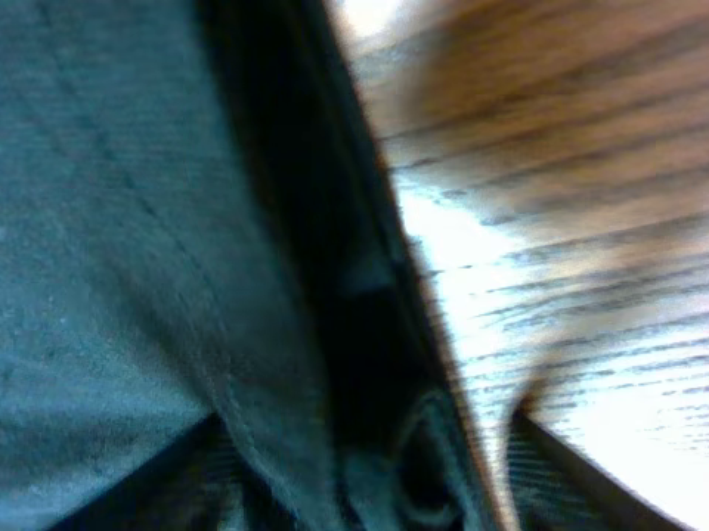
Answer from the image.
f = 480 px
Camera-to-spot at (x=541, y=474) range (metres)? Reply in plain English.
=> The estimated depth of the spot at (x=541, y=474) from the camera is 0.073 m.
What's the z-distance of the spot at (x=182, y=325) from the camera (metres)? Reply in plain English.
=> By my estimate, the spot at (x=182, y=325) is 0.082 m from the camera.
distance the spot at (x=182, y=325) and the spot at (x=161, y=506)
(in metres) Reply in plain English.
=> In the real scene, the spot at (x=182, y=325) and the spot at (x=161, y=506) are separated by 0.029 m, point to point.
What's the distance to the spot at (x=107, y=148) from the camera position (metres)? Reply in plain English.
=> Seen from the camera, the spot at (x=107, y=148) lies at a depth of 0.063 m.
Are the camera and the spot at (x=133, y=260) separated by more than 0.11 m? (Y/N)
=> N
Check whether the spot at (x=169, y=376) lies at a greater depth than the spot at (x=161, y=506). (Y/N)
=> Y
Let me know the depth of the spot at (x=372, y=171). (in metres) Reply in plain English.
=> The spot at (x=372, y=171) lies at roughly 0.061 m from the camera.
